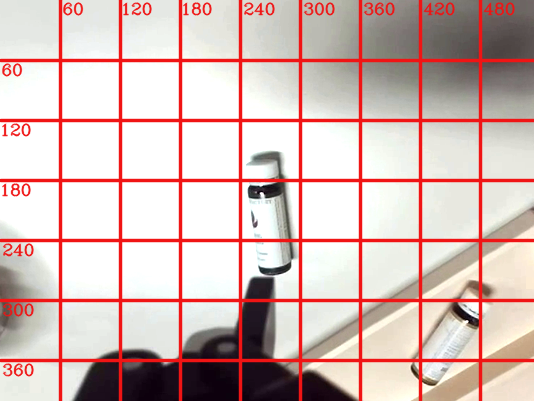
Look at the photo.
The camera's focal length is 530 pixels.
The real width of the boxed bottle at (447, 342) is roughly 2.5 cm.
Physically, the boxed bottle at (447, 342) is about 8.5 cm in length.
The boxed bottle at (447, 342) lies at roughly 38.6 cm from the camera.
